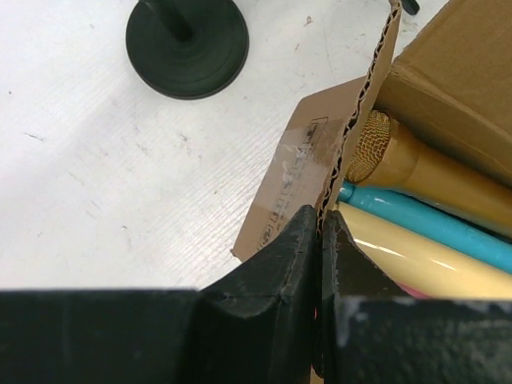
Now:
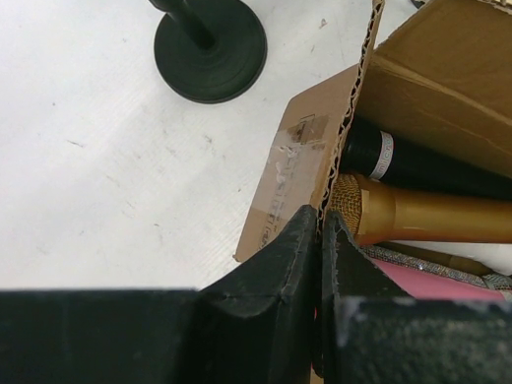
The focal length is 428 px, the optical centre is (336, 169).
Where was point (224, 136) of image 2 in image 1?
[201, 135]
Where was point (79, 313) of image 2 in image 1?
on the gripper
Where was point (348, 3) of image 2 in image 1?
[334, 1]
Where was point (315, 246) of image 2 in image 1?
on the gripper
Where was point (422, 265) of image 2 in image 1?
hidden
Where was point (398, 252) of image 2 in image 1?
hidden
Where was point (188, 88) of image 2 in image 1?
[163, 82]
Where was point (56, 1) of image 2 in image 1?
out of view
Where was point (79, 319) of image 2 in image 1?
on the gripper
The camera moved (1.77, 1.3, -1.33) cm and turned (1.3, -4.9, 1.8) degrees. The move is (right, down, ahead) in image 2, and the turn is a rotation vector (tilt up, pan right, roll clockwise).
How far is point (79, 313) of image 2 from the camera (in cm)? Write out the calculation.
In image 1: it moves with the camera, so can't triangulate
Depth ~ 3.2 cm
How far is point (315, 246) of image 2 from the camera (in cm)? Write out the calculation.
In image 1: it moves with the camera, so can't triangulate
Depth ~ 11.9 cm
